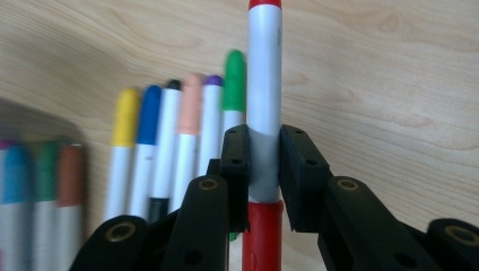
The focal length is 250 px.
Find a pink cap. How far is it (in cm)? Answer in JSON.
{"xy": [190, 110], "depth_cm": 18.1}
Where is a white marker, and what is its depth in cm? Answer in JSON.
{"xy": [210, 143], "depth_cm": 17.6}
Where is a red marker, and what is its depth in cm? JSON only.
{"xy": [261, 239], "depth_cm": 9.6}
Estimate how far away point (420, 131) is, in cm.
16.0
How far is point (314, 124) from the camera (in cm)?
17.5
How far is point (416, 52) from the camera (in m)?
0.168
